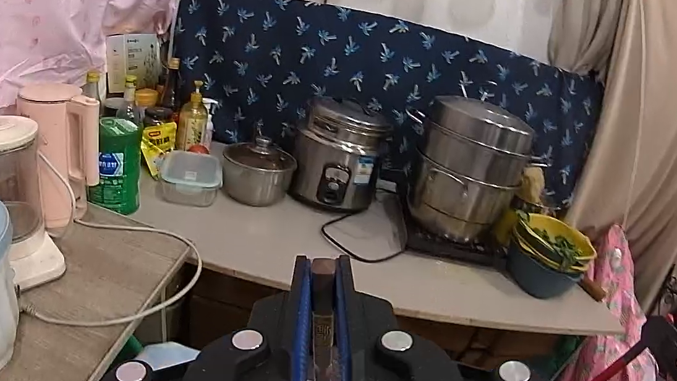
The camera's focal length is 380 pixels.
Is the list [the rice cooker, the green jug] already sorted by image x from largest to smallest, with x growing rightward?
=> Yes
Which way should a virtual pan shift the view, left or right, so that the blender drifts toward the centre?
=> Left
Pushing the green jug rightward: does that bring it nearer the image centre?
=> Yes
Suppose a detector swapped the horizontal pixel positions of the rice cooker and the blender, with x growing rightward. Would the x-value it gives the blender be too small or too large?
=> Too large
